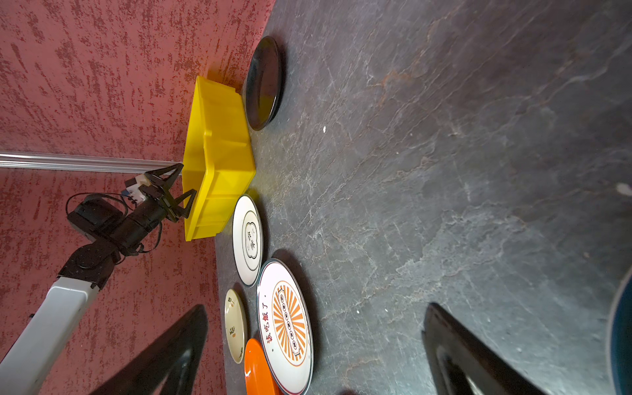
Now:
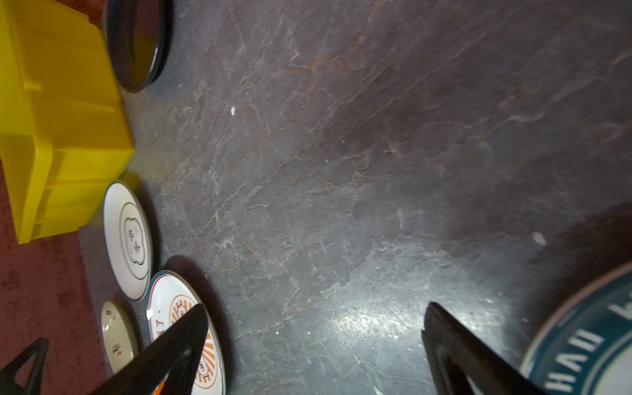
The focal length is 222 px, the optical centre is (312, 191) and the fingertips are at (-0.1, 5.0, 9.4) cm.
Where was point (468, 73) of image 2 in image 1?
[521, 53]
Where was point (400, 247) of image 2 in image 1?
[470, 218]
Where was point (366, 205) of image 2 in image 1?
[434, 185]
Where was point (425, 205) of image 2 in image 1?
[490, 175]
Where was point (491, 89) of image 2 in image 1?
[546, 60]
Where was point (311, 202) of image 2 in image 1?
[386, 189]
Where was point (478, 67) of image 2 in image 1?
[530, 46]
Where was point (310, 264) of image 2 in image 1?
[386, 244]
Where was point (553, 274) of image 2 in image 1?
out of view
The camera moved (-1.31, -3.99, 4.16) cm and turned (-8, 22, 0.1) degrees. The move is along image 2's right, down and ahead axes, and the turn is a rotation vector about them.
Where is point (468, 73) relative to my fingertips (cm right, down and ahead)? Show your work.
Same point in image 1: (521, 53)
Lens distortion: small
Corrected for the turn = (521, 53) rotated by (8, -22, -0.1) degrees = (409, 45)
Disparity in x = 409 - 468 = -59 px
Pixels from centre = 409 - 312 = 97 px
Depth = (focal length * move right - pixels from centre * move ahead) / disparity = (222 * (-1.31) - 97 * 4.16) / (-59) = (-290.82 - 403.52) / (-59) = -694.34 / (-59) = 11.8 cm
Right of the camera: about 8.4 cm
Down from the camera: about -5.9 cm
From the fingertips = (right, down, depth) - fingertips = (8.4, -5.9, 11.8) - (-0.1, 5.0, 9.4) = (8.5, -10.9, 2.4) cm
Between the fingers? no
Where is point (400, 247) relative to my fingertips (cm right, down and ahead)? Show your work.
Same point in image 1: (470, 218)
Lens distortion: small
Corrected for the turn = (470, 218) rotated by (8, -22, -0.1) degrees = (364, 185)
Disparity in y = 185 - 247 = -62 px
Pixels from centre = 185 - 191 = -6 px
Depth = (focal length * move down - pixels from centre * move ahead) / disparity = (222 * (-3.99) - (-6) * 4.16) / (-62) = (-885.78 - (-24.96)) / (-62) = -860.82 / (-62) = 13.9 cm
Right of the camera: about 5.5 cm
Down from the camera: about 3.2 cm
From the fingertips = (right, down, depth) - fingertips = (5.5, 3.2, 13.9) - (-0.1, 5.0, 9.4) = (5.6, -1.8, 4.5) cm
Between the fingers? no
